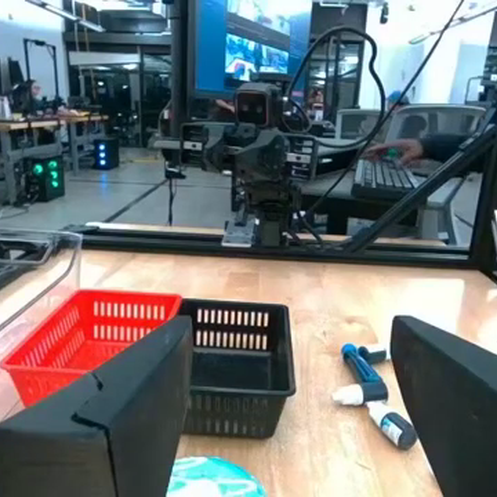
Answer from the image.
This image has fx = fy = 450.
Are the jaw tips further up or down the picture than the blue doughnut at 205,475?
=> Up
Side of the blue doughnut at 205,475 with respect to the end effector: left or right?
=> Left
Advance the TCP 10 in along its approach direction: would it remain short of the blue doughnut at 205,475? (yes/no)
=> No
